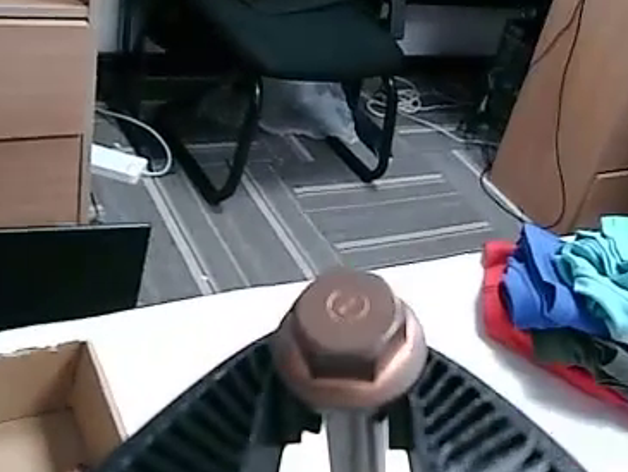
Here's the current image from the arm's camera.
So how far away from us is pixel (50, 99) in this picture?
1062 mm.
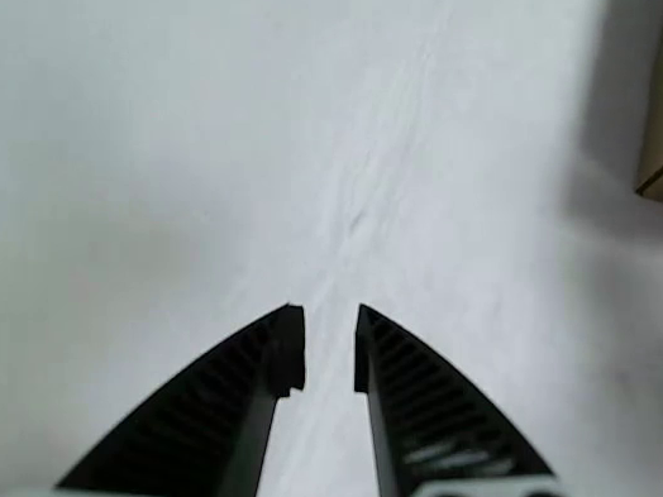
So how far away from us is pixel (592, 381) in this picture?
241 mm.
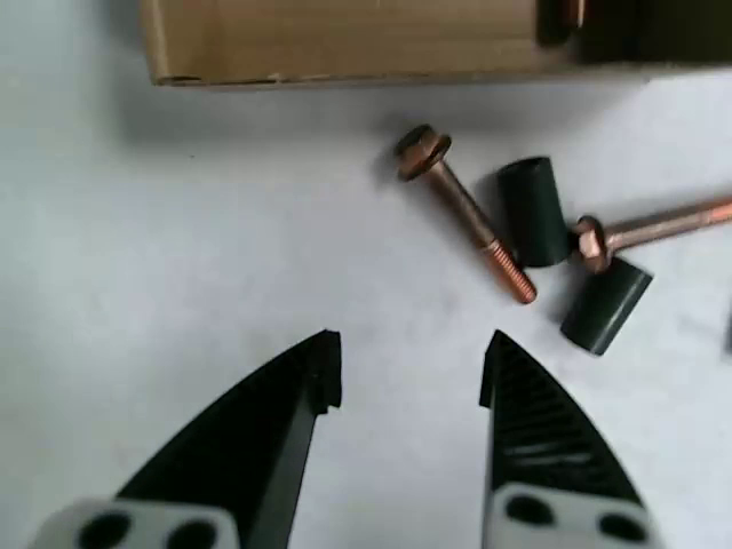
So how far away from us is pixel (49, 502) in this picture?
209 mm.
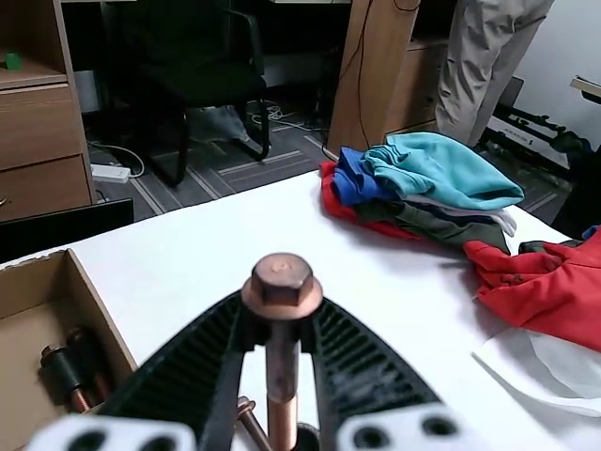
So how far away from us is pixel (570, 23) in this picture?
1810 mm.
